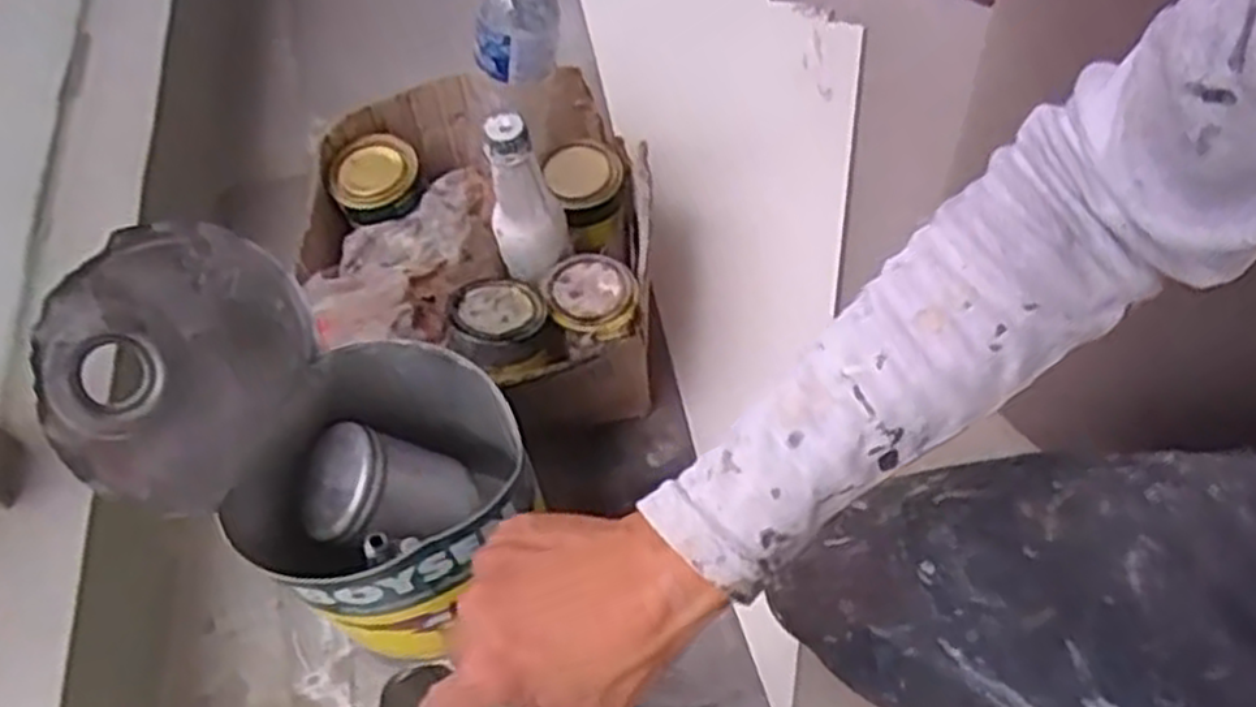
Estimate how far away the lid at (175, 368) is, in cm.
55.3
